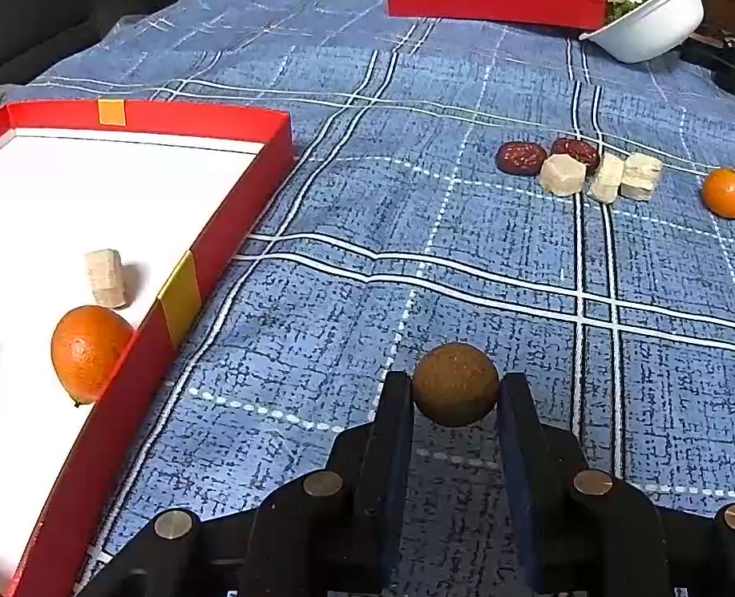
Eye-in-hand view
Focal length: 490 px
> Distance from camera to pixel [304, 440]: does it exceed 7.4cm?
Yes.
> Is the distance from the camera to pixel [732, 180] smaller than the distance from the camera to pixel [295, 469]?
No.
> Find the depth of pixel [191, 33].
About 44.0cm.
